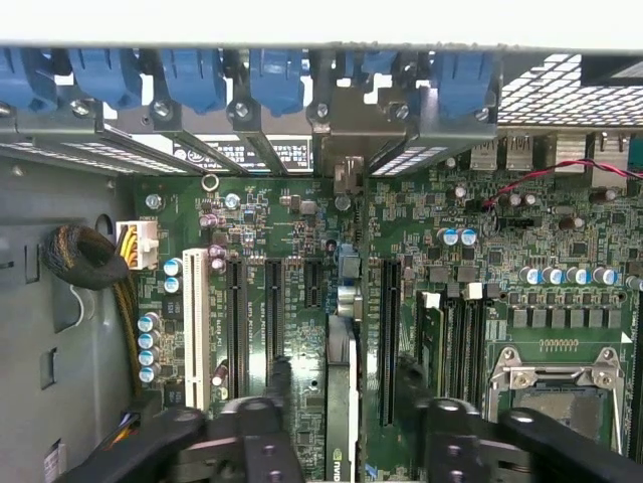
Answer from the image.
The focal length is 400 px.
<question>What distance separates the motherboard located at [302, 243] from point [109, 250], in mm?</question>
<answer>approximately 92mm</answer>
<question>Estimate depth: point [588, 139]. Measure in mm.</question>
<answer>approximately 182mm</answer>
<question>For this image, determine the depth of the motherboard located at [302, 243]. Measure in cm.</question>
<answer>approximately 21.1cm</answer>
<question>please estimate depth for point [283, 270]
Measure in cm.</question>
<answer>approximately 21.2cm</answer>
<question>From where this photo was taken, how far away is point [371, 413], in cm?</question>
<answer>approximately 21.7cm</answer>
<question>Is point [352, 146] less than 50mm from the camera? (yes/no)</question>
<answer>no</answer>
